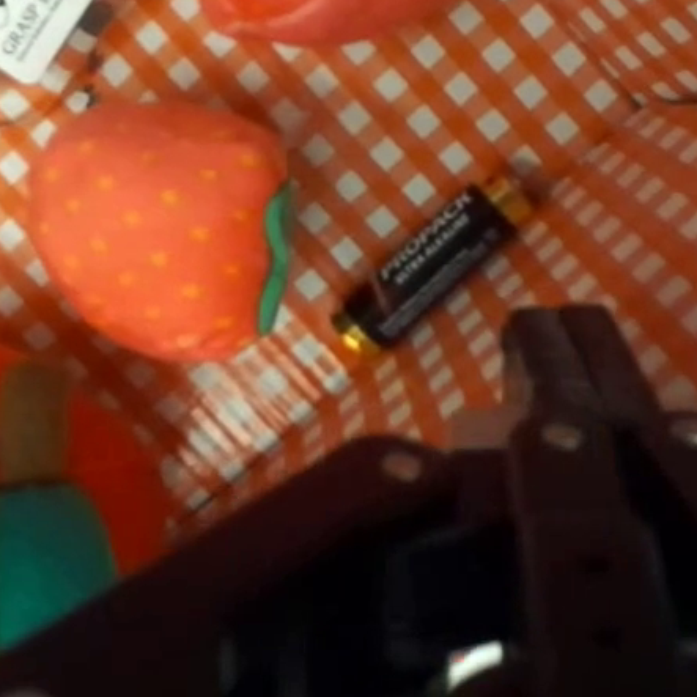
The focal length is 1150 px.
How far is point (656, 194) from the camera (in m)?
0.215
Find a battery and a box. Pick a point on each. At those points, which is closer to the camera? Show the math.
Battery: pixel (474, 224), depth ~ 24.7 cm
Box: pixel (685, 145), depth ~ 22.0 cm
Comparison: 22.0 < 24.7
Closer: box
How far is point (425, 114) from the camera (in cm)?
25.6
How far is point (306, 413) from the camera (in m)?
0.266
